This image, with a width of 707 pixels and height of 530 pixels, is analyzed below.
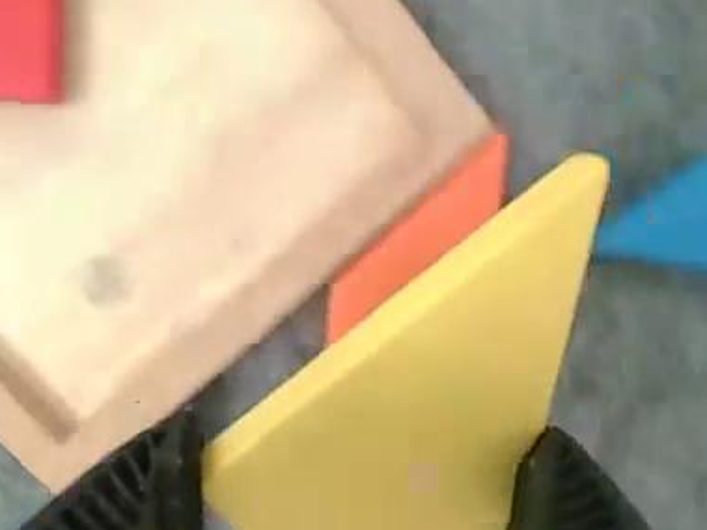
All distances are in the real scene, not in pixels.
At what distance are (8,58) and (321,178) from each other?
0.07 metres

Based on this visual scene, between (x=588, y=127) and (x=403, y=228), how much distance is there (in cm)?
4.8

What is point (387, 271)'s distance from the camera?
18.2 cm

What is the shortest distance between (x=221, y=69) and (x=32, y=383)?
3.10 inches

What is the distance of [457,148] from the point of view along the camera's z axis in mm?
177

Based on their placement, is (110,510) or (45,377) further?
(45,377)

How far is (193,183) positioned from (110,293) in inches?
1.18

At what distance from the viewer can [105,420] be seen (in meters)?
0.18

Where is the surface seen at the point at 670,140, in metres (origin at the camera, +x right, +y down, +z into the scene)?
(0.069, -0.027, 0.196)

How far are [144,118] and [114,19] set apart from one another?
0.067 ft

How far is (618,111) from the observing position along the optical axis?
0.632ft

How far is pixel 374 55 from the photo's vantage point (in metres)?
0.17

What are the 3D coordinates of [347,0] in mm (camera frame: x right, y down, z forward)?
(-1, -52, 171)

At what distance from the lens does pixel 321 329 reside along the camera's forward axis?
0.19 m

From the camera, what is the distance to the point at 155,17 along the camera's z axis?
0.569 feet

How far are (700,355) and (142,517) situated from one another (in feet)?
0.49

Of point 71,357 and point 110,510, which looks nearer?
point 110,510

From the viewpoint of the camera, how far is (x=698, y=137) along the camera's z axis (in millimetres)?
196

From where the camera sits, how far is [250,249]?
183 mm

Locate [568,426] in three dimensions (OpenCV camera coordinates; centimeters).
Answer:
(5.0, 3.8, 20.4)
